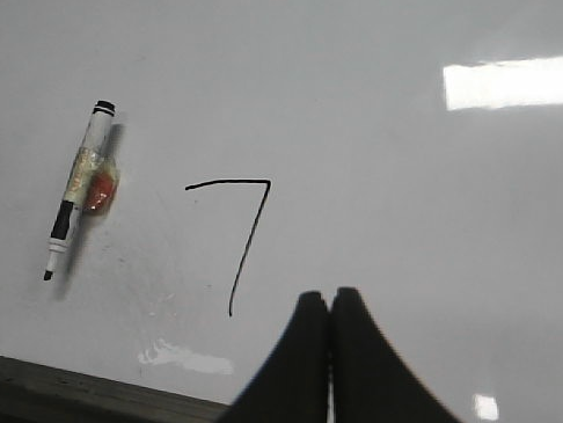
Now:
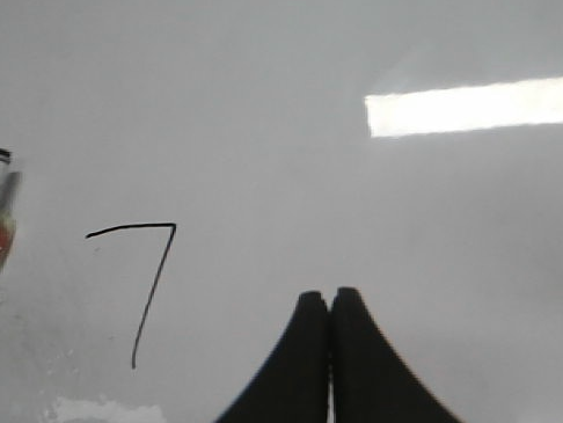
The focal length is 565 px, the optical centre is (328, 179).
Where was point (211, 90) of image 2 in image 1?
[306, 53]
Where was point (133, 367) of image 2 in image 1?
[230, 315]
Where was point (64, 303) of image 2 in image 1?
[164, 250]
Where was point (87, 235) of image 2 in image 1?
[186, 187]
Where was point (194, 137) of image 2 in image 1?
[288, 98]
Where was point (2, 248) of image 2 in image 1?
[108, 195]
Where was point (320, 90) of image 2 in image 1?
[417, 56]
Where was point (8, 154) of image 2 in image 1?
[112, 107]
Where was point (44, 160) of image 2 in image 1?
[145, 115]
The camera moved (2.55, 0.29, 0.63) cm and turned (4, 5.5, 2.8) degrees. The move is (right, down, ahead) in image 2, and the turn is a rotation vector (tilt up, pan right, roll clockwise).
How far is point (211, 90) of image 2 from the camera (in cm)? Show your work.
In image 1: (306, 53)
Lens distortion: small
With the camera's turn undone = (306, 53) rotated by (-4, -5.5, -2.8) degrees = (247, 95)
Parallax in x = 247 - 211 = 36 px
Pixels from centre = 247 - 328 = -81 px
Depth = (focal length × move right - pixels from centre × move ahead) / parallax = (565 × 2.55 - (-81) × 0.63) / 36 = (1440.75 - (-51.03)) / 36 = 1491.78 / 36 = 41.4 cm
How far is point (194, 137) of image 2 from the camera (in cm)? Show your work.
In image 1: (288, 98)
Lens distortion: small
With the camera's turn undone = (288, 98) rotated by (-4, -5.5, -2.8) degrees = (230, 141)
Parallax in x = 230 - 194 = 36 px
Pixels from centre = 230 - 328 = -98 px
Depth = (focal length × move right - pixels from centre × move ahead) / parallax = (565 × 2.55 - (-98) × 0.63) / 36 = (1440.75 - (-61.74)) / 36 = 1502.49 / 36 = 41.7 cm
